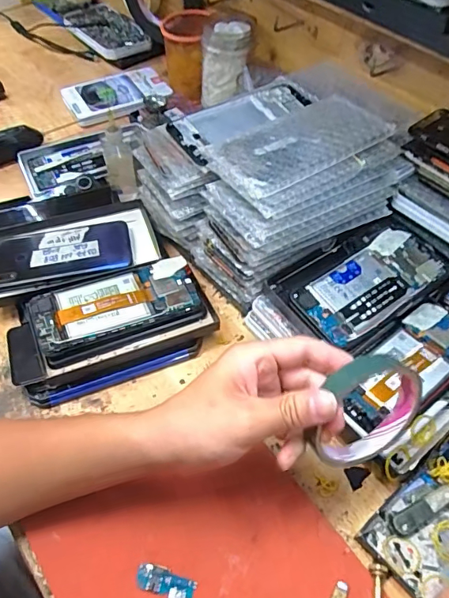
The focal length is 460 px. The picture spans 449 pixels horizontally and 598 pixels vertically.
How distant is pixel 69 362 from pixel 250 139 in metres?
0.27

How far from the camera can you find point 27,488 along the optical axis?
305mm

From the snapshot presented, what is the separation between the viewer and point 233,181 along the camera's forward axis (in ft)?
1.38

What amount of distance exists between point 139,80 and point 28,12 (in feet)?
1.06

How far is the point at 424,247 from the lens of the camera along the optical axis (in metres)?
0.49

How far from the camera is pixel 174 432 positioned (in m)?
0.28

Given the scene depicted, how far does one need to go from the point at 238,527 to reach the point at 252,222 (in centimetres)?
26.0

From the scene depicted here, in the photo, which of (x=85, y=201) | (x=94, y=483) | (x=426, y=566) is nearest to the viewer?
(x=94, y=483)

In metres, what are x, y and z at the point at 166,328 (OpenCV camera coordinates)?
(-0.059, 0.031, 0.449)

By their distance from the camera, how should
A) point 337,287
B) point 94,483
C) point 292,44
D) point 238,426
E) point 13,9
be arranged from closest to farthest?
1. point 238,426
2. point 94,483
3. point 337,287
4. point 292,44
5. point 13,9

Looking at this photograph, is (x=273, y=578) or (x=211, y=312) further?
(x=211, y=312)

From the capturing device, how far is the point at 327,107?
19.52 inches

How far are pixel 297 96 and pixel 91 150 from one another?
280 millimetres

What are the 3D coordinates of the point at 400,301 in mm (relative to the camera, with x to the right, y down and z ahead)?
(167, 5, 447)

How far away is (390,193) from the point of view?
0.48 m

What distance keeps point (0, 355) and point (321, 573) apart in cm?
35.2

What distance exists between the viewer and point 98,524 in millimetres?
345

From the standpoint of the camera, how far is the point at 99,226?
0.52 metres

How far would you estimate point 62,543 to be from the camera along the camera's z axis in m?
0.34

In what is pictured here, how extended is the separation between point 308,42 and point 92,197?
338 mm

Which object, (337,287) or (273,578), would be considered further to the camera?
(337,287)

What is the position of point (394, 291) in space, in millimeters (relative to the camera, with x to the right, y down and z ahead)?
(164, -5, 453)

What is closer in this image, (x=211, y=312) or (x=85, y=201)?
(x=211, y=312)
